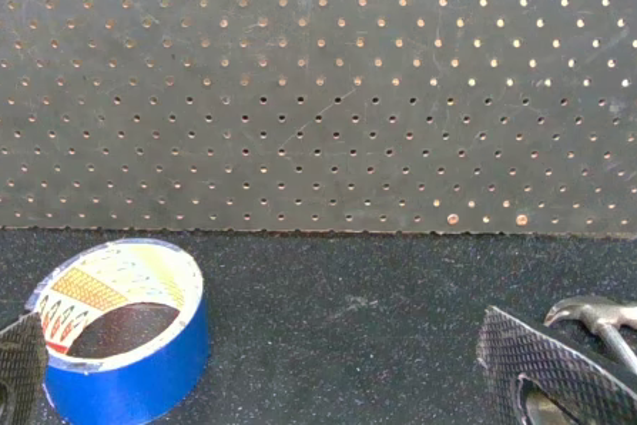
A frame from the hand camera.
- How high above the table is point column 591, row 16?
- Relative to the table, the height of point column 591, row 16 is 156 millimeters.
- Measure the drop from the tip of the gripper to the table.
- To bring its tips level with the table, the hand must descend 150 millimeters.
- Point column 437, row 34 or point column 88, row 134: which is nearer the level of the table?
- Of point column 437, row 34 and point column 88, row 134, point column 88, row 134 is lower.
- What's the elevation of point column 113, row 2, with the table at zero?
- Measured up from the table, point column 113, row 2 is at 166 millimeters.
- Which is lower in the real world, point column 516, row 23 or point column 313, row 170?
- The one that's lower is point column 313, row 170.
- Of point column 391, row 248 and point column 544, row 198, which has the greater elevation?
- The one that's higher is point column 544, row 198.
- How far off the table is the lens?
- The camera is 228 millimeters above the table.
